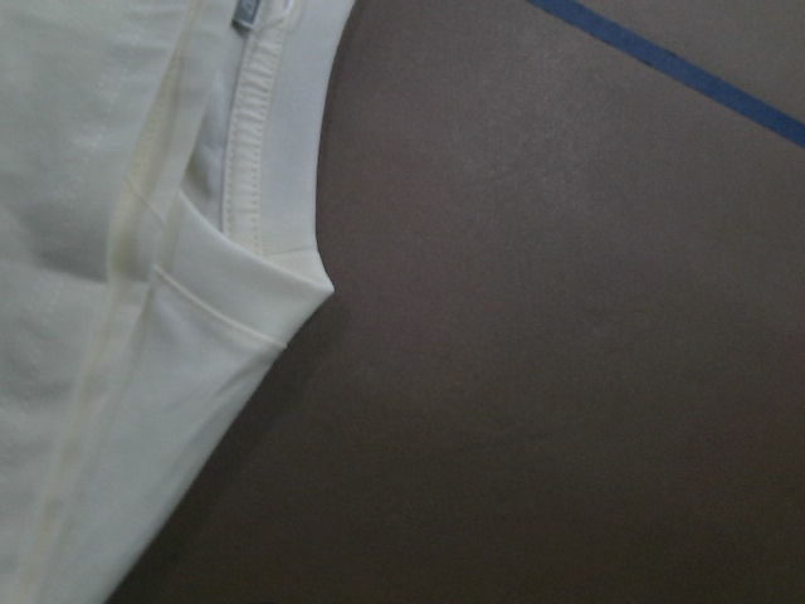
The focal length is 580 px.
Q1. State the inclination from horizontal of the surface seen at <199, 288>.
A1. 2 degrees

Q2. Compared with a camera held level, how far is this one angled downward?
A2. 74 degrees

